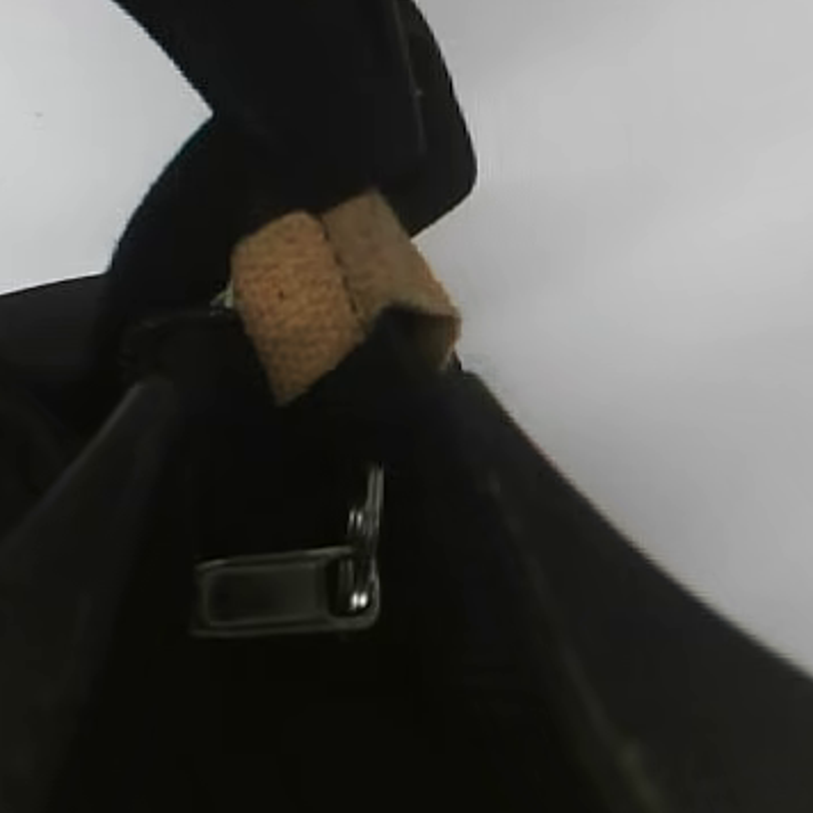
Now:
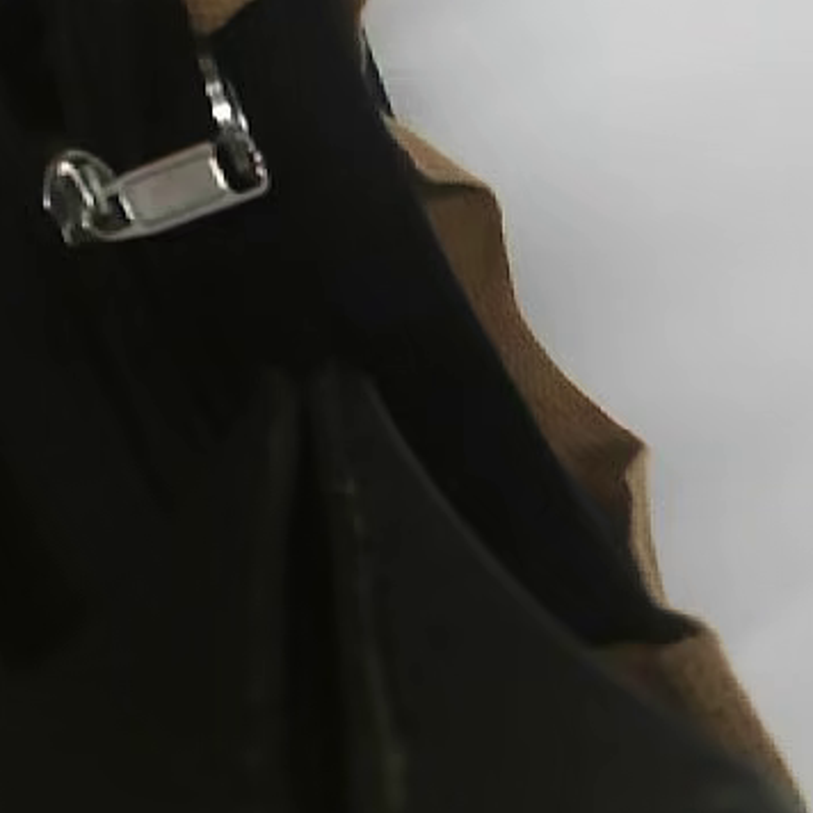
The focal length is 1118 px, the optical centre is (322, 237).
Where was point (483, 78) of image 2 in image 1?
[575, 348]
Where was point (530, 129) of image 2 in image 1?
[630, 399]
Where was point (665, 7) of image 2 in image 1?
[760, 270]
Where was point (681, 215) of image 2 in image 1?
[800, 488]
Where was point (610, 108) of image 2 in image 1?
[712, 375]
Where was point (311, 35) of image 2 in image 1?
[395, 403]
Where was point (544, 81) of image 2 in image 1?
[640, 348]
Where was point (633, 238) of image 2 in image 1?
[750, 514]
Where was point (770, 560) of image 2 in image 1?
out of view
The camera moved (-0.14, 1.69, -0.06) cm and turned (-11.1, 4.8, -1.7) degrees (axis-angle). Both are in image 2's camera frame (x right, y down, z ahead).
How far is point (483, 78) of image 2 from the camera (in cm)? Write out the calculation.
In image 1: (575, 348)
Lens distortion: small
Without the rotation = (575, 348) rotated by (11.1, -4.8, 1.7) degrees = (478, 137)
Parallax in y = 137 − 78 = 59 px
Pixels from centre = 137 − 237 = -100 px
Depth = (focal length × move down − pixels from centre × move ahead) / parallax = (1118 × 1.69 − (-100) × (-0.06)) / 59 = (1889.42 − 6) / 59 = 1883.42 / 59 = 31.9 cm
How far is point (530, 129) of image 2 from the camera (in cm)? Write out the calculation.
In image 1: (630, 399)
Lens distortion: small
Without the rotation = (630, 399) rotated by (11.1, -4.8, 1.7) degrees = (527, 188)
Parallax in y = 188 − 129 = 59 px
Pixels from centre = 188 − 237 = -49 px
Depth = (focal length × move down − pixels from centre × move ahead) / parallax = (1118 × 1.69 − (-49) × (-0.06)) / 59 = (1889.42 − 2.94) / 59 = 1886.48 / 59 = 32.0 cm
